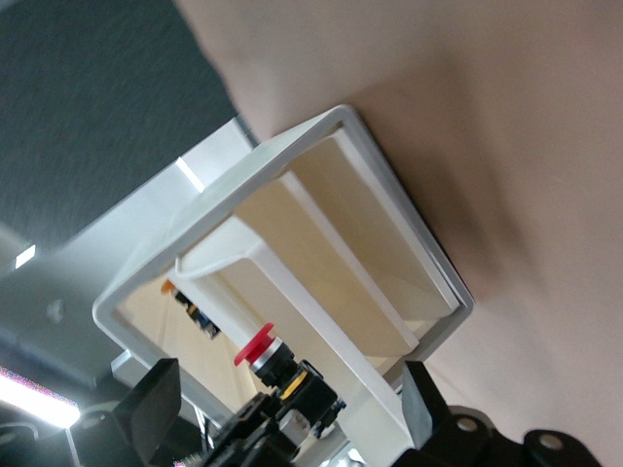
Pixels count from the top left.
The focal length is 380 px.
Of the point at <447, 326> and the point at <534, 230>, the one farther from the camera is the point at <447, 326>.
The distance separating the point at <426, 397> and the point at <534, 230> is roughly 19.5 centimeters.
The point at <426, 397> lies at roughly 12.0 centimeters from the camera.
